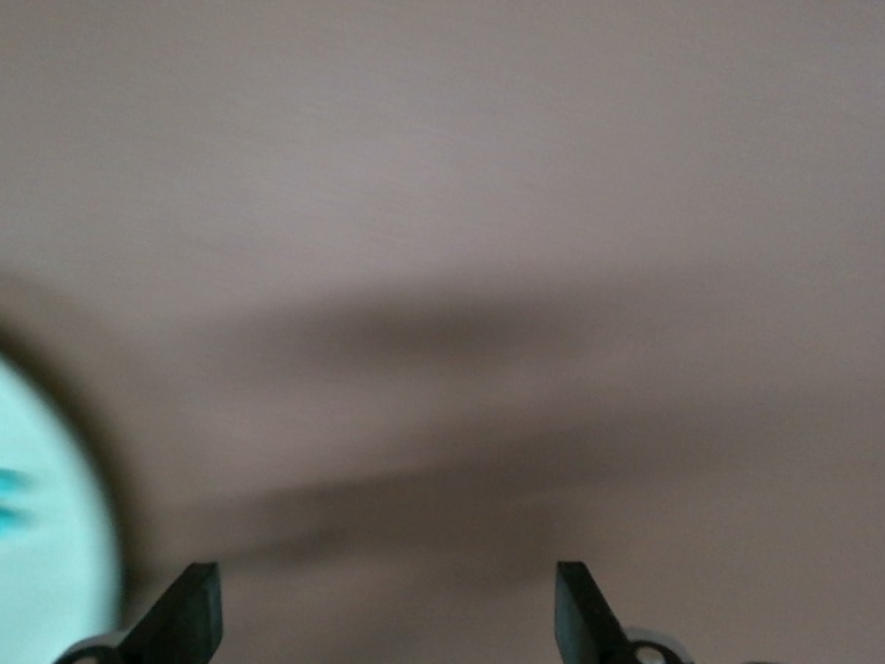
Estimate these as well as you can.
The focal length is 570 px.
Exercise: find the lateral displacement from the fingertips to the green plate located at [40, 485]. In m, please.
left: 0.132
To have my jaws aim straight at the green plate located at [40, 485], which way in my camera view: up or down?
up
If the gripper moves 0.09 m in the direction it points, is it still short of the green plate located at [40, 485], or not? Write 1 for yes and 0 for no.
0
